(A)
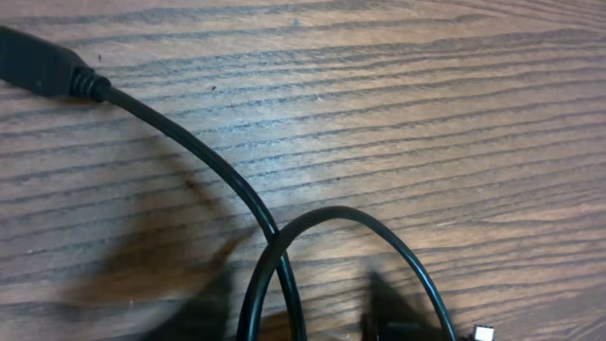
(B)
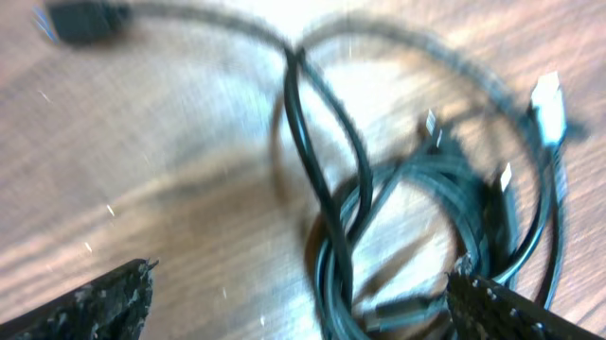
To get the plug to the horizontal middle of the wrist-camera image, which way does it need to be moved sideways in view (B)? Right.
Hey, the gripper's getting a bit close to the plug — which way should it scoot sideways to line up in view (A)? Left.
